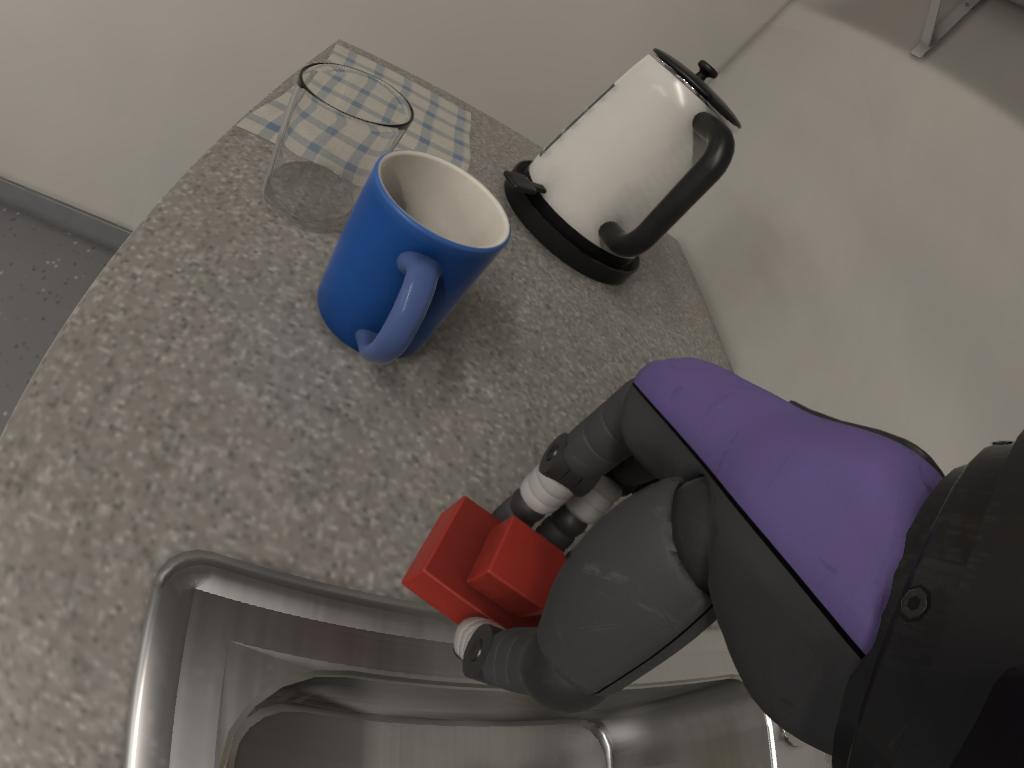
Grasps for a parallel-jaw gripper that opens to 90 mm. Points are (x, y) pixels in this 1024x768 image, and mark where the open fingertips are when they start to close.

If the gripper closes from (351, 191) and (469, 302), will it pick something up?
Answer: Yes

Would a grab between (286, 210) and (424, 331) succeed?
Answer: No

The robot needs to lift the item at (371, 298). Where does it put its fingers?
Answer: [[345, 194], [470, 302]]

